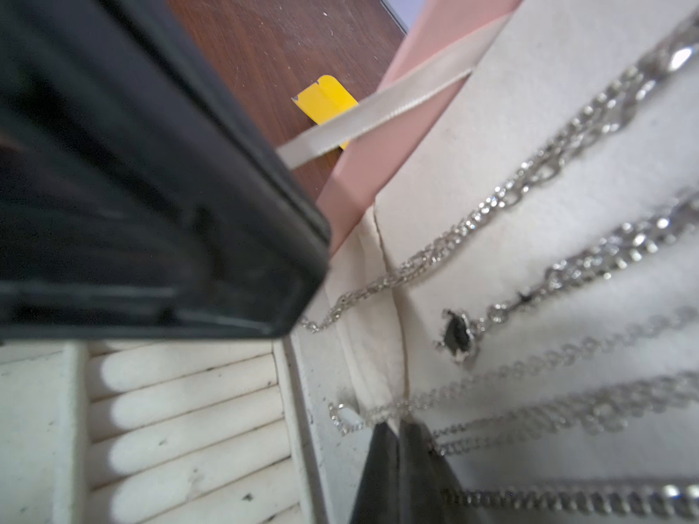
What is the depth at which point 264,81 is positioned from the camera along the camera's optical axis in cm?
33.7

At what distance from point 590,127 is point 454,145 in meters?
0.035

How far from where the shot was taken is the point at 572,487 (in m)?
0.069

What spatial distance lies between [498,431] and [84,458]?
0.138m

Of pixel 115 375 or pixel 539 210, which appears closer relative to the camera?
pixel 539 210

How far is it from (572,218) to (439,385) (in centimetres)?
6.5

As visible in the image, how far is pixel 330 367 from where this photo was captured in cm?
13.3

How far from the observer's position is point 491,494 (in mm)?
83

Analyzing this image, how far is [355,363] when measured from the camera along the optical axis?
0.126m

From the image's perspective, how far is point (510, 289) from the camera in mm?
76

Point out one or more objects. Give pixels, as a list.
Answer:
- pocket [377,349]
- thin chain [347,415]

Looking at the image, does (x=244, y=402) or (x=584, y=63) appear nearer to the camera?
(x=584, y=63)

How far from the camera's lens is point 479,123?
0.251 feet

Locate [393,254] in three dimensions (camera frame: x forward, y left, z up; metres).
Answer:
(0.115, -0.018, 0.003)

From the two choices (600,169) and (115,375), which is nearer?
(600,169)

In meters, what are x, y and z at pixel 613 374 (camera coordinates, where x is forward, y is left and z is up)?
(0.059, -0.059, -0.024)

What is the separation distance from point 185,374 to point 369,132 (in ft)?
0.374

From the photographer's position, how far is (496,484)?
0.084 m
